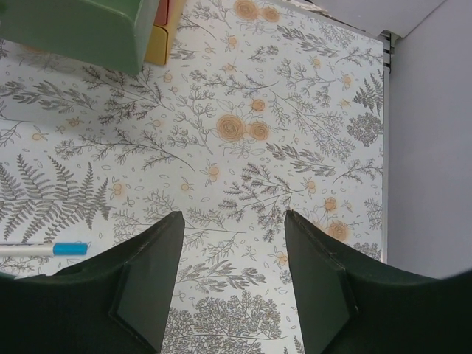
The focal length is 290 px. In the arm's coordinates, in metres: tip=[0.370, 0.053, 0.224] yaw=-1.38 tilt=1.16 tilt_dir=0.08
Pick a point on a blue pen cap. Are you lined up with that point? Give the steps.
Blue pen cap: pixel (60, 248)
Where the gripper would land if it went straight down: (191, 242)
Offset right in the image ≈ -0.137 m
Offset up in the image ≈ -0.011 m
Image right, in the arm's axes = (cos(yaw), sin(yaw)) = (cos(-1.38), sin(-1.38)) = (0.190, -0.982)
Image up, in the arm's axes = (-sin(yaw), cos(yaw)) = (0.982, 0.190)
Move = offset right × image right + offset up × image up = -0.137 × (0.190, -0.982) + (-0.011) × (0.982, 0.190) = (-0.037, 0.132) m
New position = tip + move = (0.370, 0.053) + (-0.037, 0.132) = (0.333, 0.185) m
Distance to move = √((-0.037)² + 0.132²) = 0.137 m
Lined up (within 0.02 m)? 0.137 ≥ 0.02, so no
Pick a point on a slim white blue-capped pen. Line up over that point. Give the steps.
Slim white blue-capped pen: pixel (9, 250)
Where the gripper would land if it went straight down: (191, 242)
Offset right in the image ≈ -0.186 m
Offset up in the image ≈ -0.014 m
Image right, in the arm's axes = (cos(yaw), sin(yaw)) = (cos(-1.38), sin(-1.38)) = (0.190, -0.982)
Image up, in the arm's axes = (-sin(yaw), cos(yaw)) = (0.982, 0.190)
Move = offset right × image right + offset up × image up = -0.186 × (0.190, -0.982) + (-0.014) × (0.982, 0.190) = (-0.049, 0.180) m
New position = tip + move = (0.370, 0.053) + (-0.049, 0.180) = (0.321, 0.233) m
Distance to move = √((-0.049)² + 0.180²) = 0.187 m
Lined up to begin with (within 0.02 m)? 0.187 ≥ 0.02, so no
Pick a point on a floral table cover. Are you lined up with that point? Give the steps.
Floral table cover: pixel (258, 125)
Where the gripper would land if it went straight down: (191, 242)
Offset right in the image ≈ 0.085 m
Offset up in the image ≈ 0.162 m
Image right, in the arm's axes = (cos(yaw), sin(yaw)) = (cos(-1.38), sin(-1.38)) = (0.190, -0.982)
Image up, in the arm's axes = (-sin(yaw), cos(yaw)) = (0.982, 0.190)
Move = offset right × image right + offset up × image up = 0.085 × (0.190, -0.982) + 0.162 × (0.982, 0.190) = (0.175, -0.053) m
New position = tip + move = (0.370, 0.053) + (0.175, -0.053) = (0.545, 0.000) m
Distance to move = √(0.175² + (-0.053)²) = 0.183 m
Lined up (within 0.02 m)? 0.183 ≥ 0.02, so no
